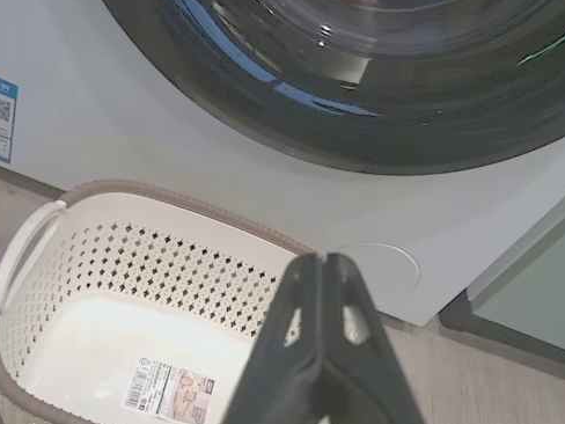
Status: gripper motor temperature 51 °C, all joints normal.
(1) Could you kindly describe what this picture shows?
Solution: A dark gripper is held above a cream basket with a brown rim, which sits on the floor in front of a white front-loading machine with a dark round door.
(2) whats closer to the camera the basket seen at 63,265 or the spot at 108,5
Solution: Looking at the basket seen at 63,265 and the spot at 108,5, what sits nearer the lens is the spot at 108,5.
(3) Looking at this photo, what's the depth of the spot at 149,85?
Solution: The estimated depth of the spot at 149,85 from the camera is 53.3 cm.
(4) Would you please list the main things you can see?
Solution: Washing machine, cream basket, printed label, dark gripper, floor
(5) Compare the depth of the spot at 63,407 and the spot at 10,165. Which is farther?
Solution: Of the two, the spot at 63,407 and the spot at 10,165, the farther is the spot at 10,165.
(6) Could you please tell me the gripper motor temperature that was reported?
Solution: The reported gripper motor temperature is 51 °C.
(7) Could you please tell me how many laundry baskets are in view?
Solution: One basket
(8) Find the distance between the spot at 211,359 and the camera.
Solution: The distance between the camera and the spot at 211,359 comes out to 61.6 cm.
